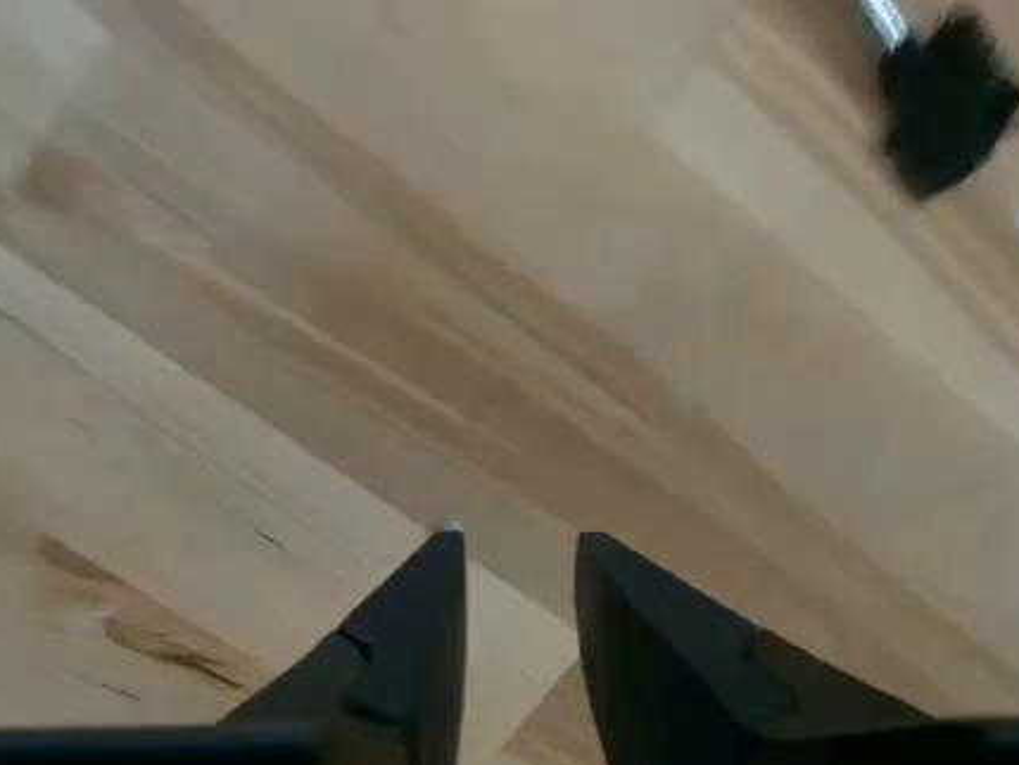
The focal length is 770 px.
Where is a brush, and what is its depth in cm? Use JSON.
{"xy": [953, 93], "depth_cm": 14.7}
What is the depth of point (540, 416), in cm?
15.6
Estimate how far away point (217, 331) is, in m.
0.148
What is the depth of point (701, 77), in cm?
14.5
